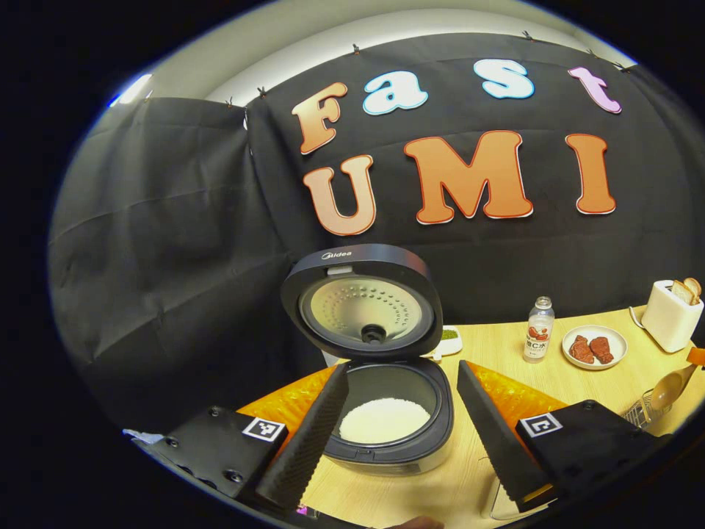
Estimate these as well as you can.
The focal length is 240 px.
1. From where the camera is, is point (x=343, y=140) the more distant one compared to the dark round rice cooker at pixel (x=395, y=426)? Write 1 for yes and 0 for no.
1
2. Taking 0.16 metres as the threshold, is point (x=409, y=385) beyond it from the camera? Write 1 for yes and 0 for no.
1
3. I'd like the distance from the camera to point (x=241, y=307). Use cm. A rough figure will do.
Around 80 centimetres.
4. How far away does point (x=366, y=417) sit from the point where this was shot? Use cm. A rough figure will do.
I'd say 37 centimetres.
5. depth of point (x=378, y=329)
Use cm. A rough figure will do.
Estimated at 36 centimetres.
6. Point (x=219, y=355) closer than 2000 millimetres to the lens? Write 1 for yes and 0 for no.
1
